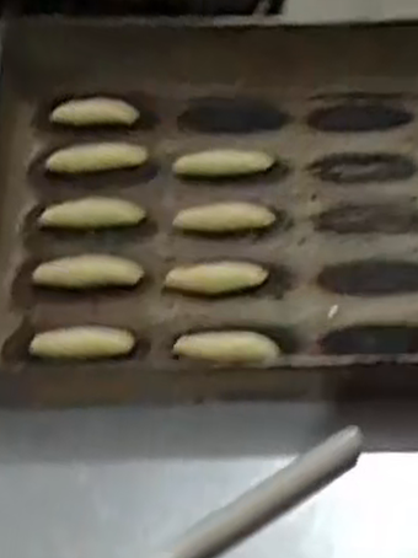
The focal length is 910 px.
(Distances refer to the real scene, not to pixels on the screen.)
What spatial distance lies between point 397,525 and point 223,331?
0.192m

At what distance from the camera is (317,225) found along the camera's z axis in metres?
0.756

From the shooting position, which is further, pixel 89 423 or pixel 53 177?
pixel 53 177

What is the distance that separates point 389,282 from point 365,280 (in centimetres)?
1.8

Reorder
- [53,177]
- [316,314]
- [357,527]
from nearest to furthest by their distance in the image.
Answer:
1. [357,527]
2. [316,314]
3. [53,177]

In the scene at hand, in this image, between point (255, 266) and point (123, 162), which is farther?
point (123, 162)

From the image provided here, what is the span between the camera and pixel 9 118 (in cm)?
78.7

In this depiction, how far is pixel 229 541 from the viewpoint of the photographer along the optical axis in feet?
1.900

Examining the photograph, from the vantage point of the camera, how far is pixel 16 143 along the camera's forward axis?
78.1cm

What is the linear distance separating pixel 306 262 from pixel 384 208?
9.0 cm

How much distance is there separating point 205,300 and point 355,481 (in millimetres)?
188

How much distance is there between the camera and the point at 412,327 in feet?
2.275

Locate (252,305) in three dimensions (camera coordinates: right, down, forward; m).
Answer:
(0.034, 0.021, 0.705)

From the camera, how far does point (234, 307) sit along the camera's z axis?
2.303 feet

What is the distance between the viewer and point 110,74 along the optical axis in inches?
32.39

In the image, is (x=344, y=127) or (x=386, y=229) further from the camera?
(x=344, y=127)

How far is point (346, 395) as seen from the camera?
0.638m

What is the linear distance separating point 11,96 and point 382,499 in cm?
45.5

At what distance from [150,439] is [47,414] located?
0.074 metres

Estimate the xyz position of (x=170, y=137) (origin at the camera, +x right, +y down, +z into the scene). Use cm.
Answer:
(-3.2, -11.9, 81.4)

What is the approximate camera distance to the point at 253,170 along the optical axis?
787 millimetres

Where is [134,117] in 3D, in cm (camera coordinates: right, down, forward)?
(-6.3, -13.6, 82.6)

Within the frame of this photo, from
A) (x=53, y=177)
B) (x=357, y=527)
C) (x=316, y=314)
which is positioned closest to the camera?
(x=357, y=527)
